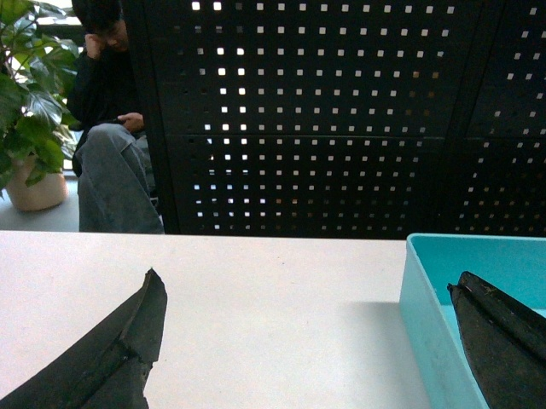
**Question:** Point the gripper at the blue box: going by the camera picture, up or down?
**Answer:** In the wrist camera image, pointing straight at the blue box requires the gripper to move down.

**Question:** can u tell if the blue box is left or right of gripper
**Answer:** Relative to the end effector, the blue box falls on the right.

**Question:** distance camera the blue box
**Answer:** The blue box lies at roughly 32.0 centimeters from the camera.

